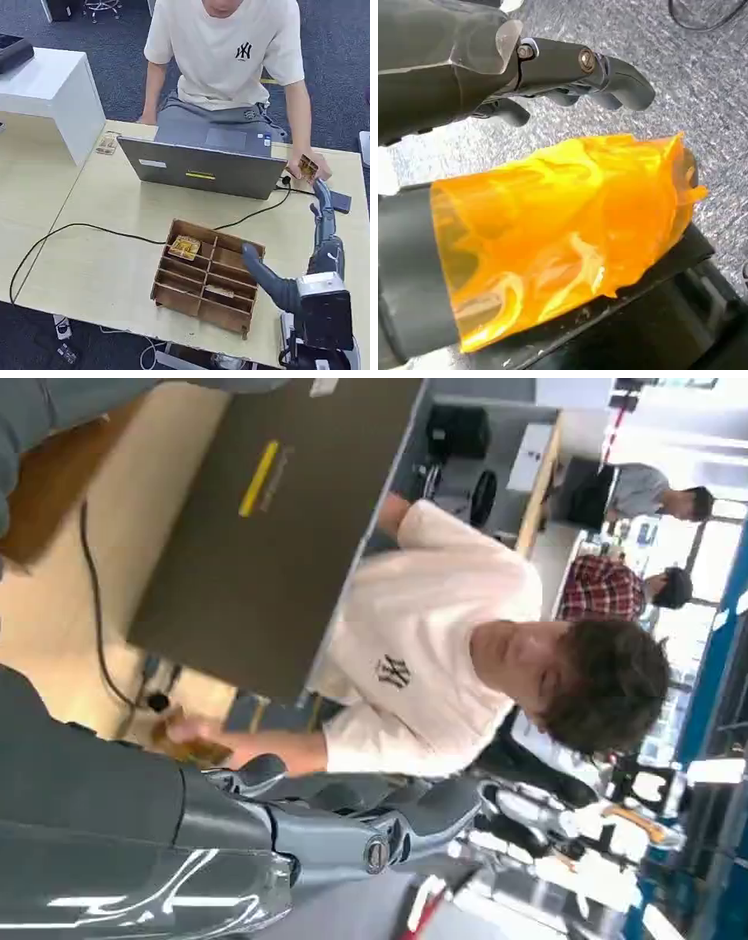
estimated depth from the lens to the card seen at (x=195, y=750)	56.6 cm
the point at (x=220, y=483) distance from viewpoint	48.8 cm
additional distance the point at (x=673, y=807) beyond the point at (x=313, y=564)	151.8 cm
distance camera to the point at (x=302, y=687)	34.3 cm
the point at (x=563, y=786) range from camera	196.2 cm
